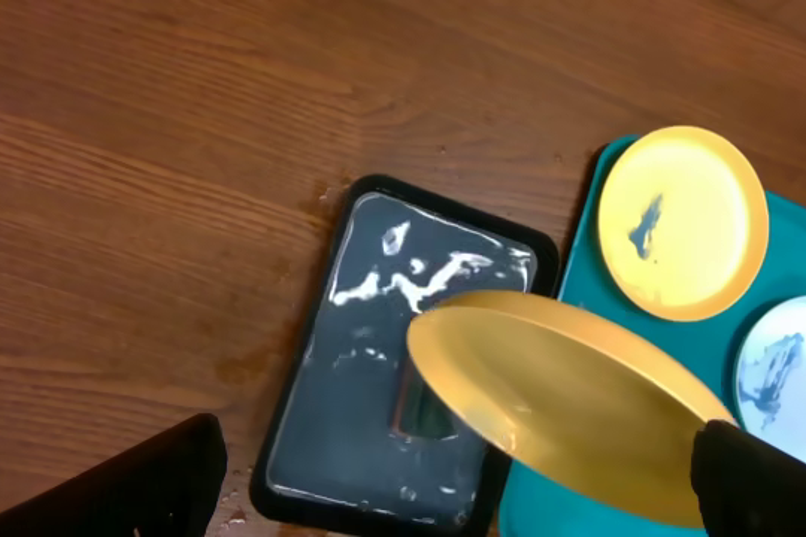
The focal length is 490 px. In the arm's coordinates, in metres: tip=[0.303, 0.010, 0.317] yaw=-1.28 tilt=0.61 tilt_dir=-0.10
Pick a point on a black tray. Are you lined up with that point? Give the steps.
Black tray: at (354, 372)
Going straight down, the gripper lands at: (358, 346)
Error right in the image ≈ -0.003 m
Error up in the image ≈ -0.020 m
Image right, in the arm's axes = (cos(yaw), sin(yaw)) = (cos(-1.28), sin(-1.28)) = (0.287, -0.958)
Image up, in the arm's axes = (-sin(yaw), cos(yaw)) = (0.958, 0.287)
Move = error right · image right + error up · image up = -0.003 · (0.287, -0.958) + (-0.020) · (0.958, 0.287) = (-0.020, -0.003) m
New position = tip + move = (0.303, 0.010) + (-0.020, -0.003) = (0.283, 0.007) m
Length of the move = √((-0.020)² + (-0.003)²) = 0.02022 m
Lined up (within 0.02 m)? 0.02022 ≥ 0.02, so no
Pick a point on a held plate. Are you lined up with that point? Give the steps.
Held plate: at (579, 403)
Going straight down, the gripper lands at: (358, 346)
Error right in the image ≈ 0.110 m
Error up in the image ≈ -0.022 m
Image right, in the arm's axes = (cos(yaw), sin(yaw)) = (cos(-1.28), sin(-1.28)) = (0.287, -0.958)
Image up, in the arm's axes = (-sin(yaw), cos(yaw)) = (0.958, 0.287)
Move = error right · image right + error up · image up = 0.110 · (0.287, -0.958) + (-0.022) · (0.958, 0.287) = (0.010, -0.112) m
New position = tip + move = (0.303, 0.010) + (0.010, -0.112) = (0.313, -0.102) m
Length of the move = √(0.010² + (-0.112)²) = 0.112 m
Lined up (within 0.02 m)? 0.112 ≥ 0.02, so no
